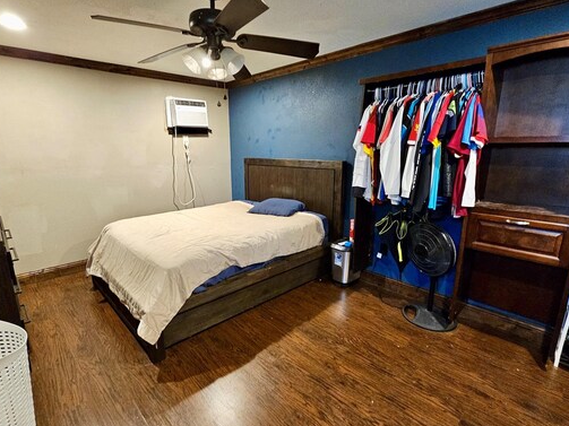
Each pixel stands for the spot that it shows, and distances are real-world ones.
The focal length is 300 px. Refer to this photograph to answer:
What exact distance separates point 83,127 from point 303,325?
3.28 metres

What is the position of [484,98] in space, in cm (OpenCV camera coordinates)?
(140, -81, 215)

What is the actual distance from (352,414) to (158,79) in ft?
13.6

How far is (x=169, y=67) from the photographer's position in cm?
357

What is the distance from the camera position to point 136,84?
12.0 feet

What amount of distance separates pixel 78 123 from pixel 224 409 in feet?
11.1

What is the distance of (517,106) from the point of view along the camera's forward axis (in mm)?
2284

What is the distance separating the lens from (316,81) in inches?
138

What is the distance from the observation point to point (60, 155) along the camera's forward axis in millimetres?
3233

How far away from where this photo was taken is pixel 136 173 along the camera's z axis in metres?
3.83

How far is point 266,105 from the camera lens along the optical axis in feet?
13.5

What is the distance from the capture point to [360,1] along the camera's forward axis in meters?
2.09

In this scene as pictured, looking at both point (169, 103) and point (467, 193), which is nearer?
point (467, 193)

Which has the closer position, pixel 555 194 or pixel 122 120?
pixel 555 194

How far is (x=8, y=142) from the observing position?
2916mm

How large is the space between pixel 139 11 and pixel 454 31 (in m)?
2.48

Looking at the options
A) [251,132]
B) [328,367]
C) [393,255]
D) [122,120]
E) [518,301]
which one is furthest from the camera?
[251,132]

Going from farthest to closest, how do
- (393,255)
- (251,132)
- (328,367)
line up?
(251,132) → (393,255) → (328,367)

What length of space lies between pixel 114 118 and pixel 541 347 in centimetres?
471

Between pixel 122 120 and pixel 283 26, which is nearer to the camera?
pixel 283 26

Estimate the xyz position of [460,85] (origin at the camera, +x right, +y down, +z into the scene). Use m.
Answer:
(1.34, -0.98, 2.33)

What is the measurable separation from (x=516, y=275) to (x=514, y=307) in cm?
27

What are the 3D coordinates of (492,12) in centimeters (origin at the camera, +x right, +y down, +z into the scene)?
(152, -147, 226)
